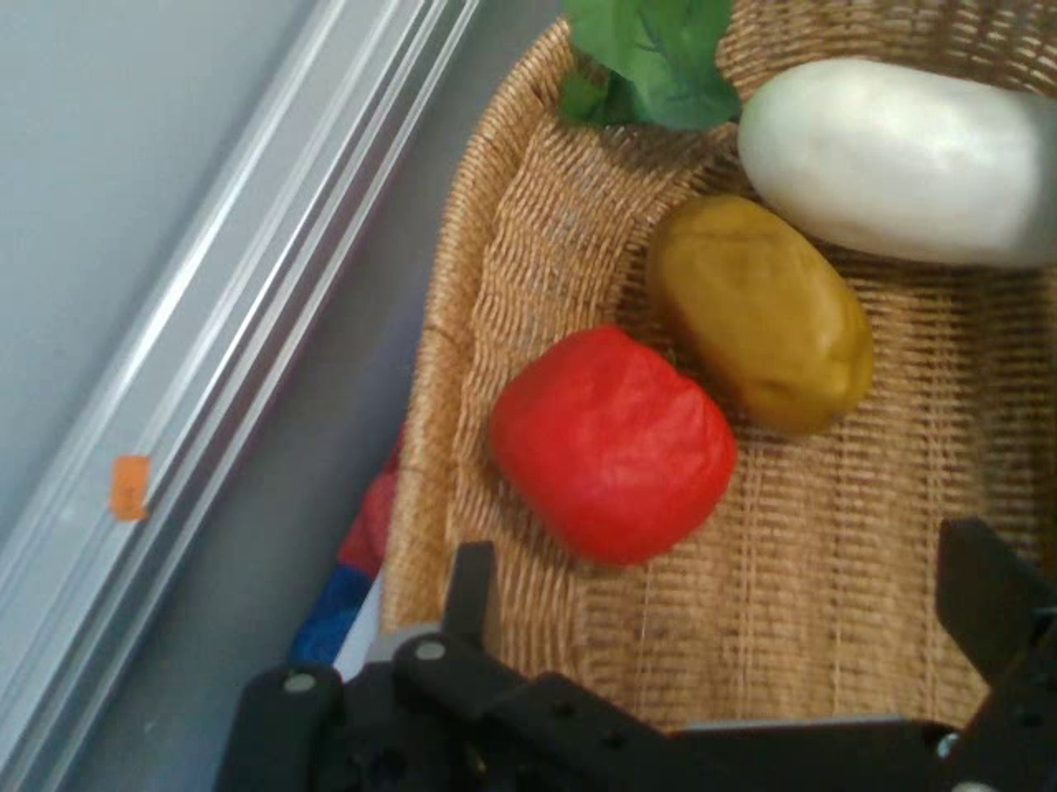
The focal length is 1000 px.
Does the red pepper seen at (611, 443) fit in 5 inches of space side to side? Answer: yes
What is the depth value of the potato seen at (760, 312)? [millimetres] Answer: 307 millimetres
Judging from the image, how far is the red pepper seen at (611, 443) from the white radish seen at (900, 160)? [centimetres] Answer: 12.7 centimetres
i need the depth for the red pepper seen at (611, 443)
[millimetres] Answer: 295 millimetres
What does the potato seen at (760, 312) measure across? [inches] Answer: 2.0 inches
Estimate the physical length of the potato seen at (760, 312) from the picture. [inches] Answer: 3.5 inches
